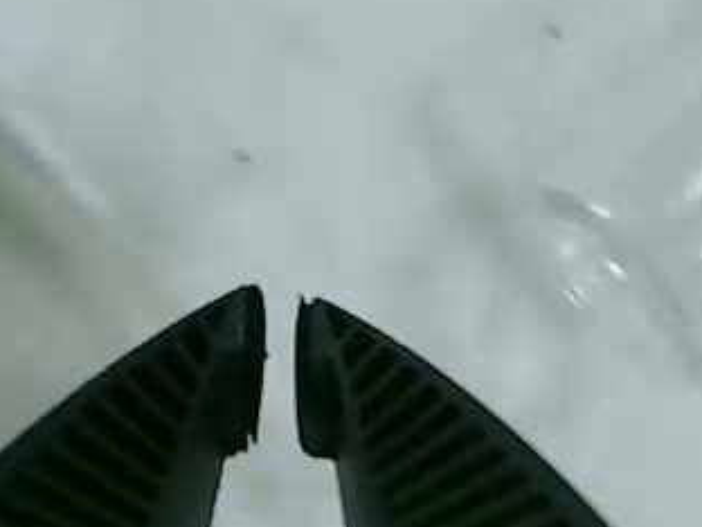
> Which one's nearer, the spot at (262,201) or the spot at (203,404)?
spot at (203,404)
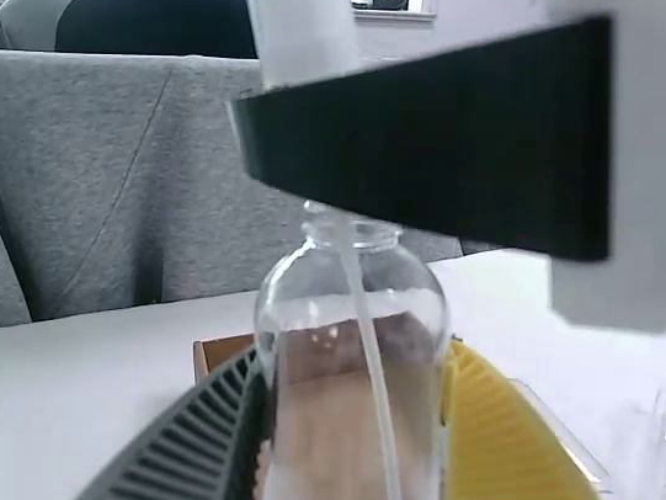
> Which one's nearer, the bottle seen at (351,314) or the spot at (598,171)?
spot at (598,171)
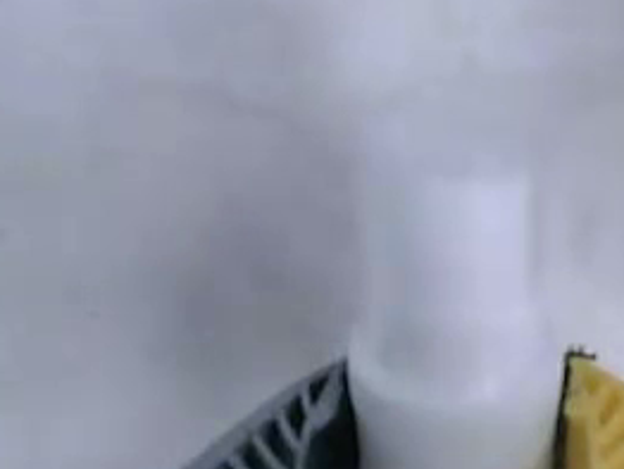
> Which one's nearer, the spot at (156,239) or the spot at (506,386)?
spot at (506,386)
